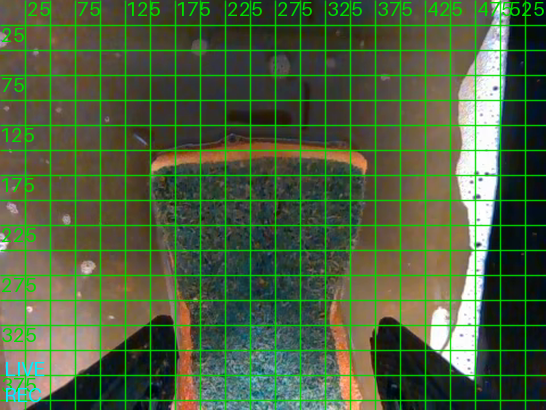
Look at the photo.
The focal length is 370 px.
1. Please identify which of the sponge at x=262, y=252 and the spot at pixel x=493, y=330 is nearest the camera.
the sponge at x=262, y=252
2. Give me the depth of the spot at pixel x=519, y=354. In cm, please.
roughly 10.8cm
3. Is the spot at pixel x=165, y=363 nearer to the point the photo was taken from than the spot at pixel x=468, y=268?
yes
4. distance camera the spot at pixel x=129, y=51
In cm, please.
roughly 10.2cm
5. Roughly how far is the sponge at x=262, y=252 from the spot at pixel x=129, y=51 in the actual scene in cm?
roughly 6.7cm
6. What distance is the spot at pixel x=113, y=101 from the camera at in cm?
roughly 10.4cm
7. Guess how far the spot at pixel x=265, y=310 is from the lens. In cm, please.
roughly 9.0cm
